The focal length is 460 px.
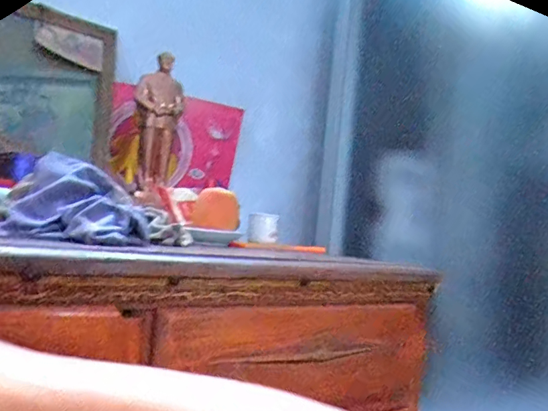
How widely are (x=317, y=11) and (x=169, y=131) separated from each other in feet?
1.80

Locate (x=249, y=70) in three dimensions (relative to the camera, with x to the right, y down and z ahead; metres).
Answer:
(-0.070, -0.388, 1.325)

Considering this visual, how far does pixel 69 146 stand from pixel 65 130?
0.101ft

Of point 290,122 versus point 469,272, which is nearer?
point 469,272

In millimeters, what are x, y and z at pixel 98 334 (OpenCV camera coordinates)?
(-139, 102, 365)

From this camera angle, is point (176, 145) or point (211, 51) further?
point (211, 51)

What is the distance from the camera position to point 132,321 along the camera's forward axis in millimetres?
381

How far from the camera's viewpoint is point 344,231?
1191 mm

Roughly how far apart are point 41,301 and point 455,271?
3.132 ft

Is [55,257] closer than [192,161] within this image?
Yes

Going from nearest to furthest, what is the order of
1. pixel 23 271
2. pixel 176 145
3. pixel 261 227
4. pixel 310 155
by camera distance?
pixel 23 271
pixel 261 227
pixel 176 145
pixel 310 155

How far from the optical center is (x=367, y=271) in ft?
1.73

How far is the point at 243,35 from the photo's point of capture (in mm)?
1340

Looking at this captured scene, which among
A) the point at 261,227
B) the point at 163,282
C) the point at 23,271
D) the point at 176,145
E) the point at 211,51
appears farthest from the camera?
the point at 211,51

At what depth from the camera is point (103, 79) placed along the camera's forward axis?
918 millimetres

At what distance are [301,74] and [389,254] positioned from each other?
51.5 centimetres

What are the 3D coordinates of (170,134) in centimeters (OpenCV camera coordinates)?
(-18.6, -12.7, 83.0)

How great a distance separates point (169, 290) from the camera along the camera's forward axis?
40.1 cm

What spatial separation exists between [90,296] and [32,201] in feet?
0.47

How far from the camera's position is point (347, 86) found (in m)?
1.11

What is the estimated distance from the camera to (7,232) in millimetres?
418

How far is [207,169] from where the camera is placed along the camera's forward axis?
1057mm

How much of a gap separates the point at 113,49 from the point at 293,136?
529 millimetres
